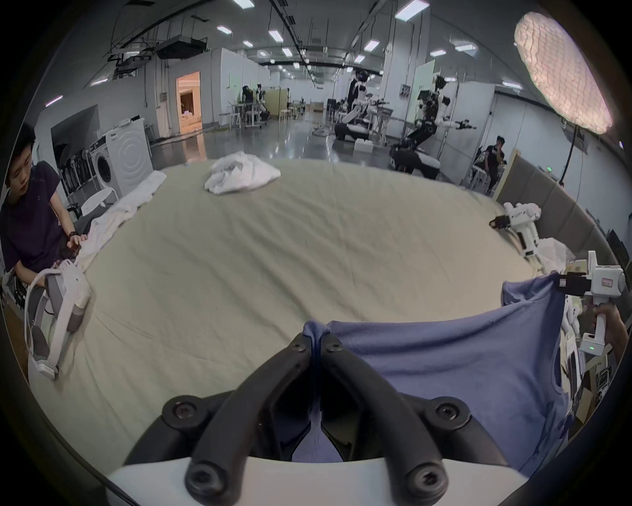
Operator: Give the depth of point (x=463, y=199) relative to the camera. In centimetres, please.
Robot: 67.1 cm.
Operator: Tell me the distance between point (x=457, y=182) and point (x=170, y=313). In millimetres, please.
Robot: 3263 mm.
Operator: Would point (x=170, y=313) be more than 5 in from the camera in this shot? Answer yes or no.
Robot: Yes.
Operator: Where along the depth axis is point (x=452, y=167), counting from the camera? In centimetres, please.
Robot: 226.7 cm.
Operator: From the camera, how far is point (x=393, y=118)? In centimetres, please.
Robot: 293.3 cm.
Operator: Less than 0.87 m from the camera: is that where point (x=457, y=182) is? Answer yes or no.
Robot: No.
